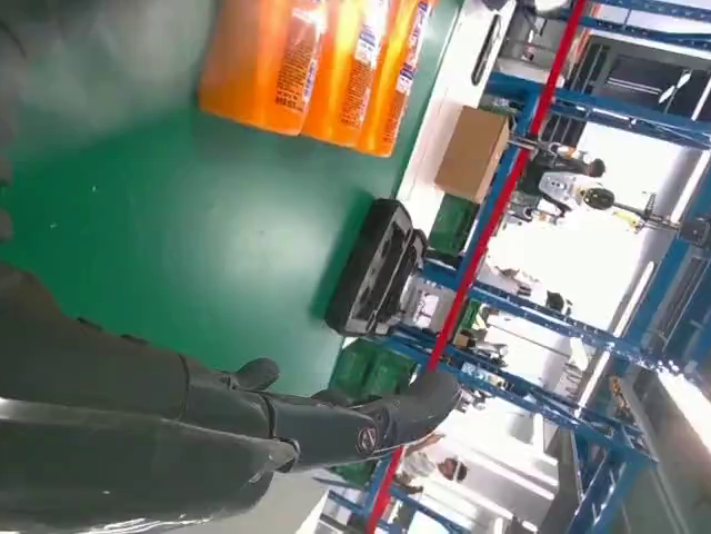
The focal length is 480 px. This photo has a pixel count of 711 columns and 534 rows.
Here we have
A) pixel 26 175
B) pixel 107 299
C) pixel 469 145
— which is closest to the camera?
pixel 26 175

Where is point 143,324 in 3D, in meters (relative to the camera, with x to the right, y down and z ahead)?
(-0.188, 0.051, 0.418)

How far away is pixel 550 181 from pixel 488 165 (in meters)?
2.85

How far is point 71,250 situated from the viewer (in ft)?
1.03

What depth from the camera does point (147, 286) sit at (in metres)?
0.40

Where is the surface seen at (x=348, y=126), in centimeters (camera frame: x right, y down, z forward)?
(-0.7, -13.5, 46.0)

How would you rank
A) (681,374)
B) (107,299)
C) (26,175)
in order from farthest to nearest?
(681,374)
(107,299)
(26,175)

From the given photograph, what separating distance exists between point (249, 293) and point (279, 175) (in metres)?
0.15

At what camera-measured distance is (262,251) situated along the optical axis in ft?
1.89

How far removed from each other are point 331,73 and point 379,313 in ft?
2.18

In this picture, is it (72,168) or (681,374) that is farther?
(681,374)

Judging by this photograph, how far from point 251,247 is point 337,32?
245 mm

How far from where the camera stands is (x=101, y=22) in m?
0.27

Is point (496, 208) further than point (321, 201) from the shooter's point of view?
Yes

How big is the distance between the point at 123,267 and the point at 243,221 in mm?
162

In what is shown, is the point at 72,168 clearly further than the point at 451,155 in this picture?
No

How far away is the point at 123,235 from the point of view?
13.90 inches

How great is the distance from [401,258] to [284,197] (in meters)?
0.50

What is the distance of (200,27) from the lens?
1.130 feet

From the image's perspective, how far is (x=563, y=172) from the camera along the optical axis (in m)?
3.79

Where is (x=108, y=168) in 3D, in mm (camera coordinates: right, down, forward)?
(-167, -66, 316)

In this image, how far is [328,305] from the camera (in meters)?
0.87

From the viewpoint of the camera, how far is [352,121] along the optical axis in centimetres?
46.4
